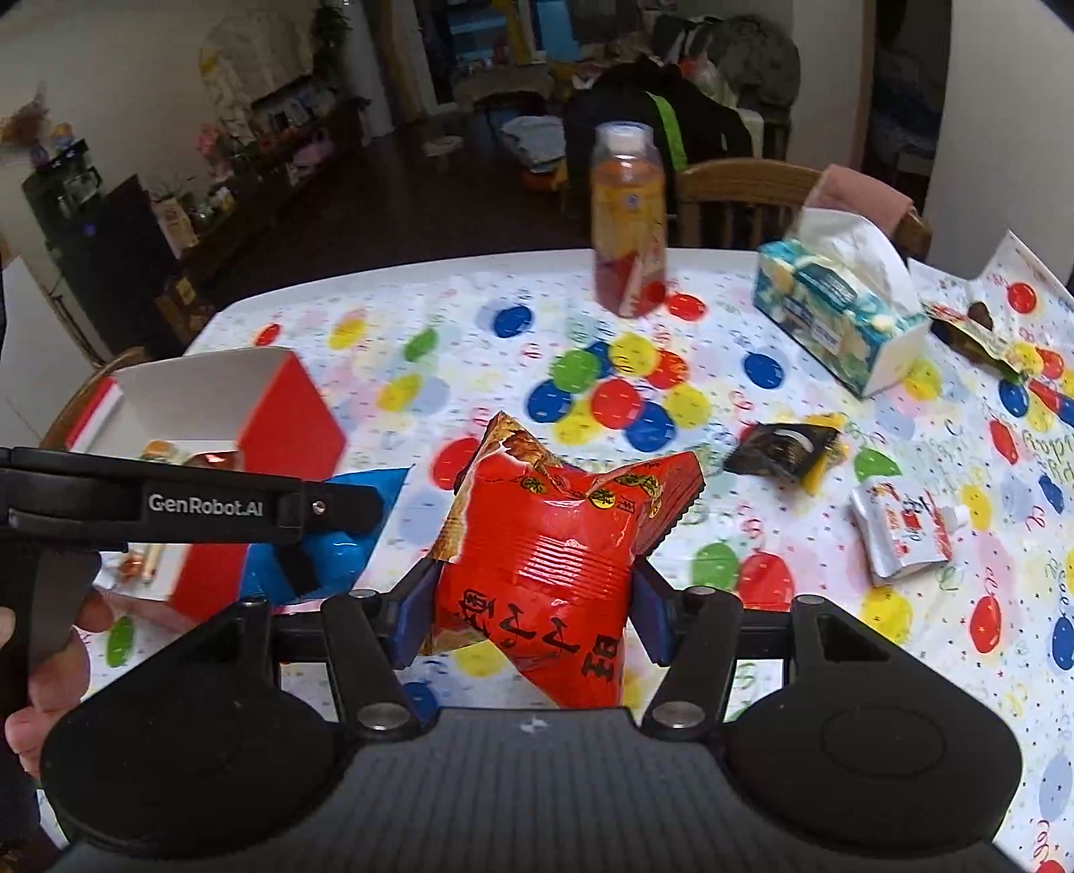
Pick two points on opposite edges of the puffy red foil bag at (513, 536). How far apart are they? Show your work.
True size ~ 5.0 cm
Edge pixels: (450, 512), (629, 580)
Size in pixels = sqrt((629 - 450)**2 + (580 - 512)**2) = 191 px
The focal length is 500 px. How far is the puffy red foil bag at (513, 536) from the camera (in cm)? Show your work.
Depth = focal length * true size / size in pixels = 500 * 5.0 / 191 = 13.1 cm
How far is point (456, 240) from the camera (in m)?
2.136
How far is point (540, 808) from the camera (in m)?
0.041
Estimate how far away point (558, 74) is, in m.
2.987
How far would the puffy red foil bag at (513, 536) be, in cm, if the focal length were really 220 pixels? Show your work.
Depth = focal length * true size / size in pixels = 220 * 5.0 / 191 = 5.8 cm
